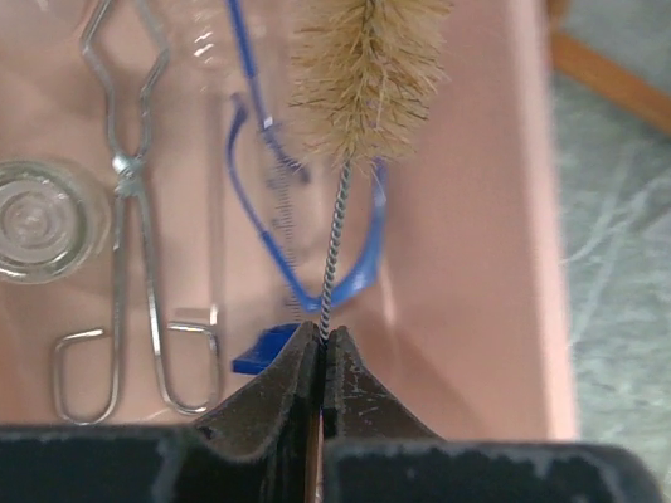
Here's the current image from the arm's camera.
What is the depth separation between the spot at column 262, row 439 and the spot at column 568, row 224, the farther of the two (centimetres)? A rough figure will do. Reply in plain English.
Along the optical axis, the spot at column 568, row 224 is offset behind the spot at column 262, row 439 by 29 cm.
Tell me how much more distant the spot at column 229, row 232 is than the spot at column 407, row 419. [centimetres] A rough figure will do. Reply in plain English.
The depth of the spot at column 229, row 232 minus the depth of the spot at column 407, row 419 comes out to 19 cm.
Estimate the true distance between the spot at column 229, row 232 and the spot at column 409, row 372. [centimetres] A rough figure will do. Reply in plain English.
Measured point to point, the spot at column 229, row 232 and the spot at column 409, row 372 are 11 cm apart.
what is distance of the spot at column 560, row 282 to the camera
[centimetres] A rough figure will do. Reply in plain English.
The camera sees the spot at column 560, row 282 at a depth of 17 cm.
What's the distance from my viewpoint to the spot at column 568, row 403 (centimetres)? A rough figure will do. Reply in plain English.
The distance between the lens and the spot at column 568, row 403 is 18 cm.
i need the depth for the spot at column 409, row 372
[centimetres] A rough figure will do. Reply in plain English.
The distance from the camera to the spot at column 409, row 372 is 27 cm.
Between the spot at column 568, row 224 and the spot at column 568, row 403, how far is it (centimetres)? A rough figure will do. Reply in plain English.
The actual distance between the spot at column 568, row 403 and the spot at column 568, row 224 is close to 21 cm.
What's the 3D distance the spot at column 407, row 419 to the spot at column 560, row 282 (centimetres)? A rough figure will do. Reply in plain English.
distance from the spot at column 407, row 419 to the spot at column 560, row 282 is roughly 11 cm
